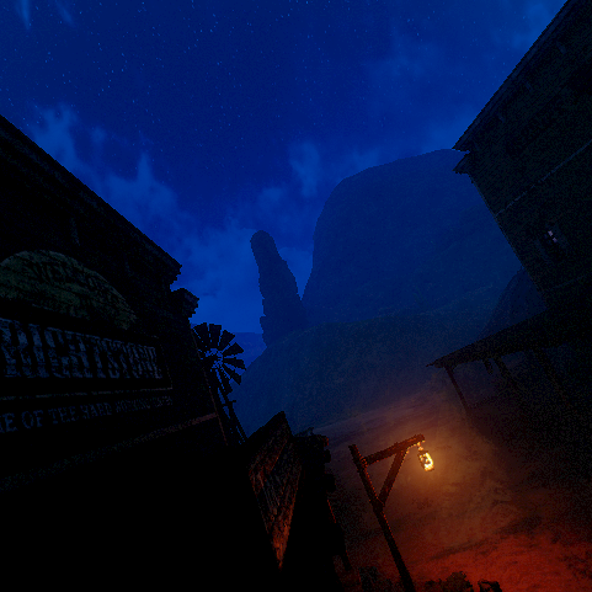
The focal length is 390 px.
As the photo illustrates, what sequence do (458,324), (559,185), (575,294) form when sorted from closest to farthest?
(559,185) → (575,294) → (458,324)

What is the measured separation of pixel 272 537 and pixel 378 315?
80828 millimetres

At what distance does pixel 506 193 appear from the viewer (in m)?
18.1

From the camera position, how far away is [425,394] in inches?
1519

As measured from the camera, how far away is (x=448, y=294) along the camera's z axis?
3056 inches

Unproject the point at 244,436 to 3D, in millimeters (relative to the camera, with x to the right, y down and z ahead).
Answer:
(-1929, 5092, 14578)

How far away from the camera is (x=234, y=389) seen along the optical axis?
256ft

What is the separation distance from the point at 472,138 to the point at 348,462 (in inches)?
731

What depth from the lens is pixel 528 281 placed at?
3652 cm

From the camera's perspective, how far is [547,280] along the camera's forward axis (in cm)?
1781

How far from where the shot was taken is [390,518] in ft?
45.3

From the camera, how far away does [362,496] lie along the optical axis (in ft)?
55.8

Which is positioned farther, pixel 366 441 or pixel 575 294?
pixel 366 441

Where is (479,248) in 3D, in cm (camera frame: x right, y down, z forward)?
(3368, -905, 7543)

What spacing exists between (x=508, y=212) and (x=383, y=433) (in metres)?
17.3

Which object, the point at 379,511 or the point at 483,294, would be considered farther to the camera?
the point at 483,294

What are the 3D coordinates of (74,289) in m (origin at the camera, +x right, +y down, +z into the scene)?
(-3.05, -0.08, 5.20)

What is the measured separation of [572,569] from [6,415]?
404 inches

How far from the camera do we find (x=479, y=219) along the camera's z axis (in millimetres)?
80139

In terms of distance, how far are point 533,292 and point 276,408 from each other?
40.7 metres

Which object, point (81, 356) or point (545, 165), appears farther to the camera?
point (545, 165)

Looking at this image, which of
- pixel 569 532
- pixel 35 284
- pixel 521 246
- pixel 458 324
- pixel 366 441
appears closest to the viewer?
pixel 35 284

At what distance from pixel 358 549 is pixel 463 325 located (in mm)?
48405
